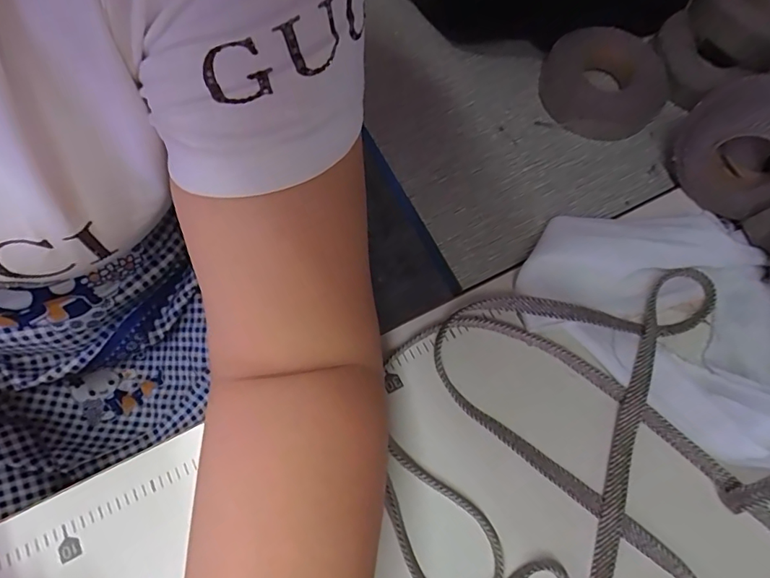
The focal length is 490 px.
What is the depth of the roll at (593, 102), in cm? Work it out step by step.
Endpoints: (538, 86), (668, 86)
Actual size ≈ 10.4 cm
Apparent size = 668 - 538 = 130 px
Depth = focal length × actual size / apparent size = 490 × 10.4 / 130 = 39.2 cm
